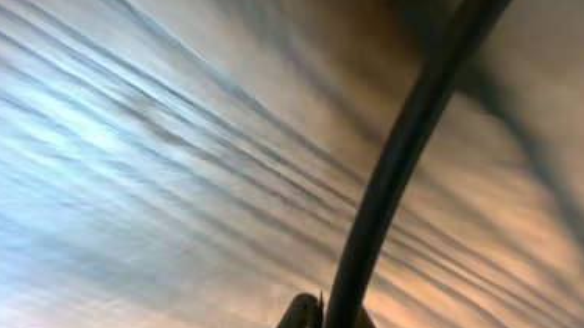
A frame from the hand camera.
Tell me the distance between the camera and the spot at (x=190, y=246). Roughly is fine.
About 0.12 meters.
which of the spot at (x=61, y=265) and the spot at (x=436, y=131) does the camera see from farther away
The spot at (x=61, y=265).
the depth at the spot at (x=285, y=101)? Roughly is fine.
About 0.10 meters.
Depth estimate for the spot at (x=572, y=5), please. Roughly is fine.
About 0.09 meters.
